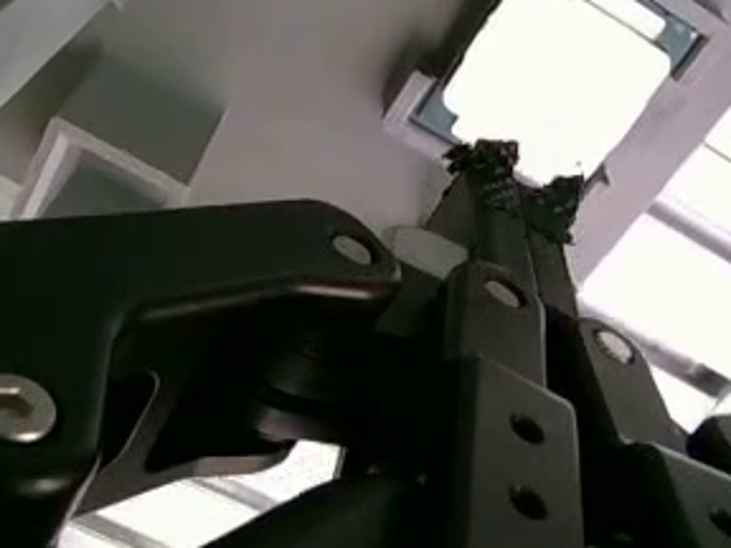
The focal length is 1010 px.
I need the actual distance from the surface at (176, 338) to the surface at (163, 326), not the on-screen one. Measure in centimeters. 0.3
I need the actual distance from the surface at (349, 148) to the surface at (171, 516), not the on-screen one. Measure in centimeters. 15.5
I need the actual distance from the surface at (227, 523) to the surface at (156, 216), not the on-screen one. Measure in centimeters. 25.9
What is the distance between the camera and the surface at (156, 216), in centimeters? 10.5
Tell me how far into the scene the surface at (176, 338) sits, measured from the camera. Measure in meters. 0.097
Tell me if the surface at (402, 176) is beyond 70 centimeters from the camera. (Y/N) N.
